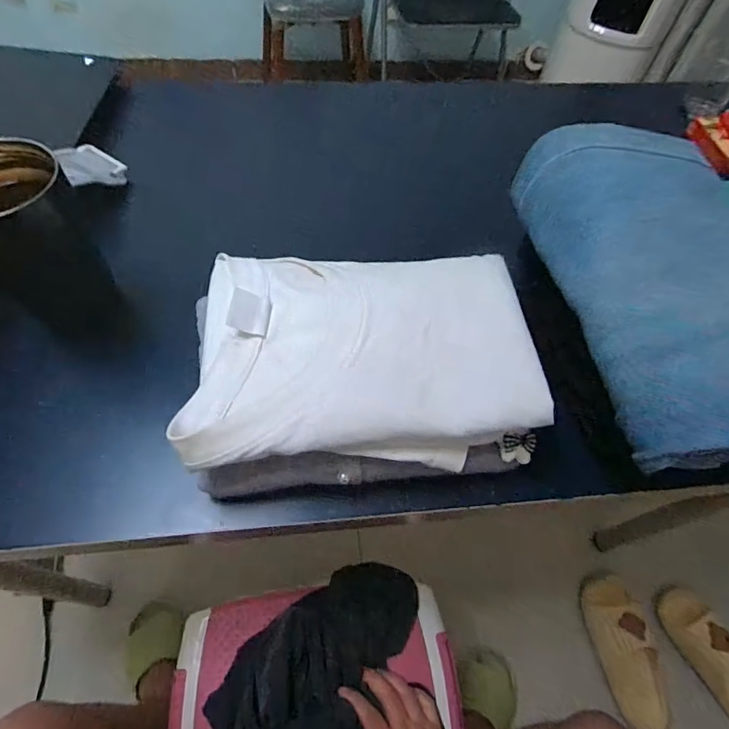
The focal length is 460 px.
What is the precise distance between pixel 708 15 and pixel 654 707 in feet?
5.924

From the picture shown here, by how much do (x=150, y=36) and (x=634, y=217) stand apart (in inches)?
80.77

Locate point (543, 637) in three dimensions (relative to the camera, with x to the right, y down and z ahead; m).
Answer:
(0.363, 0.556, 0.942)

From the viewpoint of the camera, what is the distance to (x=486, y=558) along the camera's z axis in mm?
984

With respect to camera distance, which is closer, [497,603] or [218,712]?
[218,712]

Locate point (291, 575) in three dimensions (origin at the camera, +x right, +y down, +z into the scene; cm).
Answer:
(-16.2, 46.8, 102.8)

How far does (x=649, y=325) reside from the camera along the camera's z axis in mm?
293

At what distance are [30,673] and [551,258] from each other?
1.249 m

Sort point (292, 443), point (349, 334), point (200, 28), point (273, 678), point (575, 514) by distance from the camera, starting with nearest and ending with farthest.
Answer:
point (292, 443), point (349, 334), point (273, 678), point (575, 514), point (200, 28)

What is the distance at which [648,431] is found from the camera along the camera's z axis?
0.282m

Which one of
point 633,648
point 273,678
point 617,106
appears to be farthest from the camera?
point 633,648

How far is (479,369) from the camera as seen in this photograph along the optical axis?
0.322 metres

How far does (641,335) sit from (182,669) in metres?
0.572

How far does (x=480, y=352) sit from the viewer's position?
1.081 feet

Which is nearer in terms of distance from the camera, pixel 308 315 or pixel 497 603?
pixel 308 315

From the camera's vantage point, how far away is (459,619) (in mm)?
959

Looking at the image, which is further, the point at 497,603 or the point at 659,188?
the point at 497,603

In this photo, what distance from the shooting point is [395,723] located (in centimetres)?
46.7

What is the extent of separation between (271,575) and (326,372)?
86.4cm

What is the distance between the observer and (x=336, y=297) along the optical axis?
35.6cm

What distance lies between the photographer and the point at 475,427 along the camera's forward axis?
1.008ft

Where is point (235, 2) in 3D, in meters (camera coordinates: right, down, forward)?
(-0.479, -1.344, 1.720)

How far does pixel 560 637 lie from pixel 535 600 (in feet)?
0.281
